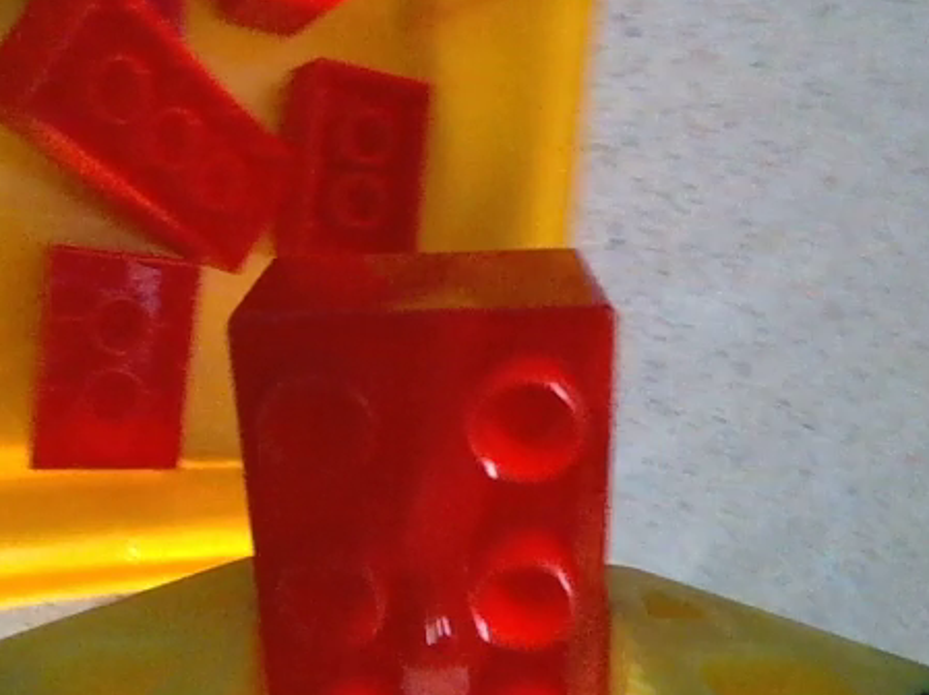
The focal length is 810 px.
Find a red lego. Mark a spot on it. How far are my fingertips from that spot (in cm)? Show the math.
Where the fingertips would meet: at (437, 602), depth ~ 9.3 cm
Red lego: at (423, 396), depth ~ 7.3 cm
Forward = object depth - fingertip depth = 7.3 - 9.3 = -2.0 cm
Right of the fingertips ~ -0.2 cm
Down from the fingertips ~ -2.6 cm
Straight-line distance = sqrt(forward**2 + right**2 + down**2) = sqrt((-2.0)**2 + (-0.2)**2 + (-2.6)**2) = 3.3 cm
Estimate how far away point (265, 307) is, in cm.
7.3
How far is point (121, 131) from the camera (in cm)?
15.2
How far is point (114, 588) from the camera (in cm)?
17.0
